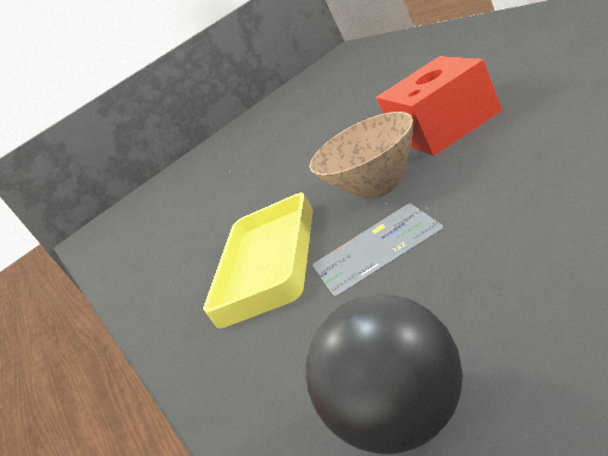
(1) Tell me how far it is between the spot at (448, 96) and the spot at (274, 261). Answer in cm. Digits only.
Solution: 19.1
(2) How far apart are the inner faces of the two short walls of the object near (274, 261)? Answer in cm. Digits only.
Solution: 12.7
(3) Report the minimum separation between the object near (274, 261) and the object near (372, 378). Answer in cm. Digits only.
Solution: 11.7
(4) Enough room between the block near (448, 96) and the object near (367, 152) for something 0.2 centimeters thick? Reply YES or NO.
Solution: YES
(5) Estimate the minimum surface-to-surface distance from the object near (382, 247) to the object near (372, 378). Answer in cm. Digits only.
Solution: 9.4
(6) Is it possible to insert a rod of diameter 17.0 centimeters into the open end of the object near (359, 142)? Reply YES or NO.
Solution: NO
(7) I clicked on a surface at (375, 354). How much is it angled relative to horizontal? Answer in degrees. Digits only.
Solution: 37
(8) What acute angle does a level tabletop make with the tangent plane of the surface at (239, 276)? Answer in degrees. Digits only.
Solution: 0
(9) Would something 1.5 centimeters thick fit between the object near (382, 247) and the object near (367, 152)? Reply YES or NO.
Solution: YES
